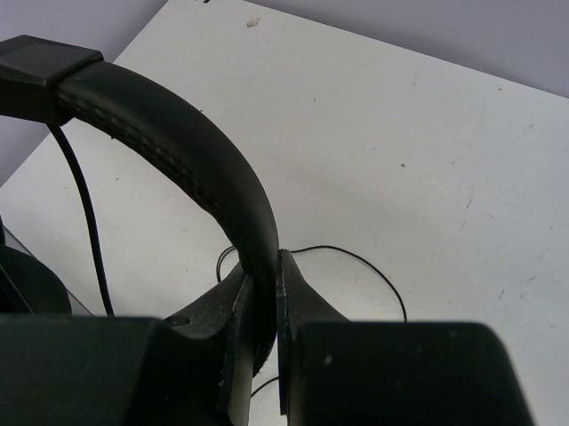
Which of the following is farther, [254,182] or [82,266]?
[82,266]

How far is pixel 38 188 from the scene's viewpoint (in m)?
0.724

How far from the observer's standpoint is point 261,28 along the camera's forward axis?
742 millimetres

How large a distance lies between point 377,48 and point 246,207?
65.9 cm

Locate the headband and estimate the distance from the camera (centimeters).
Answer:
[178,133], 9.1 centimeters

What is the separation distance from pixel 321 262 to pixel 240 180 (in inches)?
17.12

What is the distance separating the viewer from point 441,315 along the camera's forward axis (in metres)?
0.460

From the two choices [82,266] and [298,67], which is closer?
[82,266]

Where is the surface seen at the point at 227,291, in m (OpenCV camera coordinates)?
(-0.017, 0.022, 0.103)

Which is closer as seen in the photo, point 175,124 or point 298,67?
point 175,124

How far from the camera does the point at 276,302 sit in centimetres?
11.9

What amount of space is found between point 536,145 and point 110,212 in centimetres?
72.5

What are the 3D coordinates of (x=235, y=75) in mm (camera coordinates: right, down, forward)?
(-101, -292, 710)

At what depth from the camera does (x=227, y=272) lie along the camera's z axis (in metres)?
0.555

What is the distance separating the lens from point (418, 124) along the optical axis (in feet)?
1.876

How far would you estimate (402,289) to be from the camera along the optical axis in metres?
0.484

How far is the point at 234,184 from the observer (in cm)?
10.0

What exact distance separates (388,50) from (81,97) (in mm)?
672
